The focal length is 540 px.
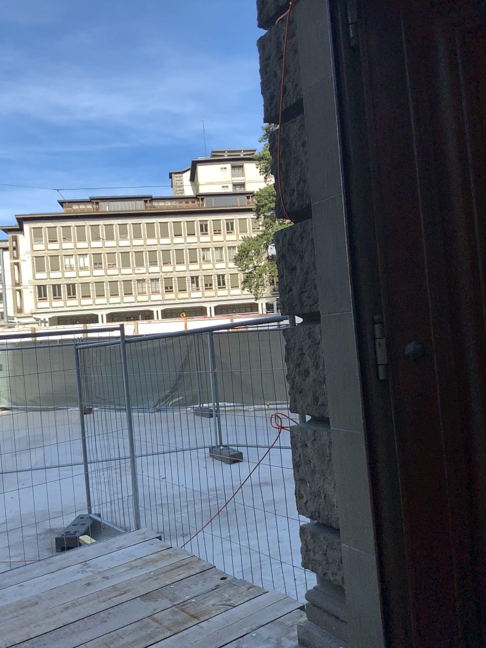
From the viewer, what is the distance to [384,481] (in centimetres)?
192

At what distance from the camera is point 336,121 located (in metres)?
2.02

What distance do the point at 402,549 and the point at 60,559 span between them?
3139 mm

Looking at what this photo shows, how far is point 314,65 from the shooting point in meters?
2.26

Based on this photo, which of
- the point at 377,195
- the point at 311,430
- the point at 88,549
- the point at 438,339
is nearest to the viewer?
the point at 438,339

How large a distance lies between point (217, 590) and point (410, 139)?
2947 mm

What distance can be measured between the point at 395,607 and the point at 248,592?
1.69 metres

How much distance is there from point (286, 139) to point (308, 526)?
1930mm

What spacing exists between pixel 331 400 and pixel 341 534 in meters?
0.63

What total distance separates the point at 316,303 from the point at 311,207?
44 cm

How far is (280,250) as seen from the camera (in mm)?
2764

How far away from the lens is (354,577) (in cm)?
236

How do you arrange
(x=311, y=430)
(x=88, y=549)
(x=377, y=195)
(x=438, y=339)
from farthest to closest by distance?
(x=88, y=549), (x=311, y=430), (x=377, y=195), (x=438, y=339)

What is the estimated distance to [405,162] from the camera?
1854mm

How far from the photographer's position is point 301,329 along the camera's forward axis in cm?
255

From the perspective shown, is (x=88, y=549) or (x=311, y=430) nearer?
(x=311, y=430)

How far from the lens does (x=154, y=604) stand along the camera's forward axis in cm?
329

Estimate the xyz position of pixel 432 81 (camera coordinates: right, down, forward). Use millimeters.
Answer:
(635, -784, 1793)

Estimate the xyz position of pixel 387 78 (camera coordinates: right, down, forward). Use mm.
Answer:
(511, -838, 1894)

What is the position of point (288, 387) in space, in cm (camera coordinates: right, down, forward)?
(23, 35, 269)

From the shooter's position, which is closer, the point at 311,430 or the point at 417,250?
the point at 417,250

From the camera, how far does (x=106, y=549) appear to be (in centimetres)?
421
